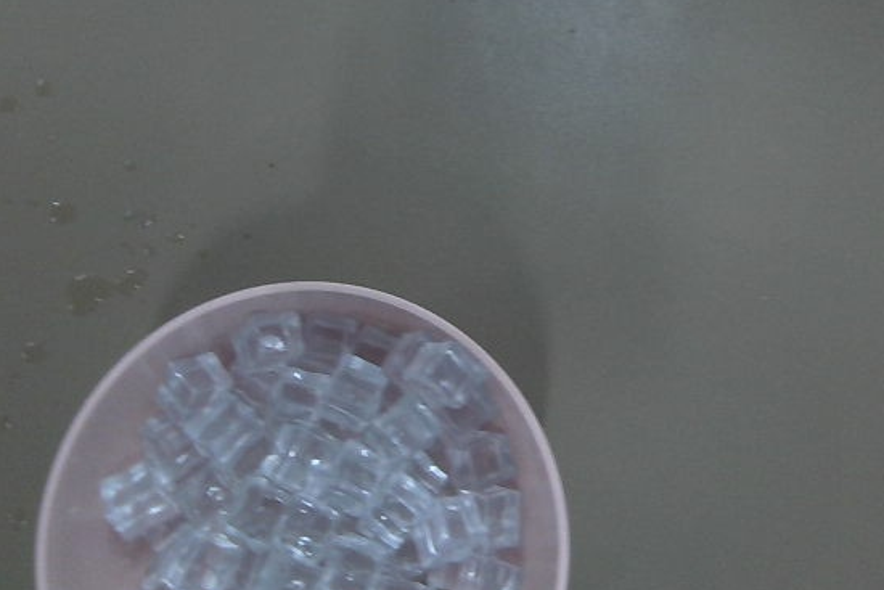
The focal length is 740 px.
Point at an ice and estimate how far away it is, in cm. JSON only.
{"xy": [139, 510], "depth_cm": 30.9}
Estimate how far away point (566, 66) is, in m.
0.394
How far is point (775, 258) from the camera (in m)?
0.381
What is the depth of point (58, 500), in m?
0.284
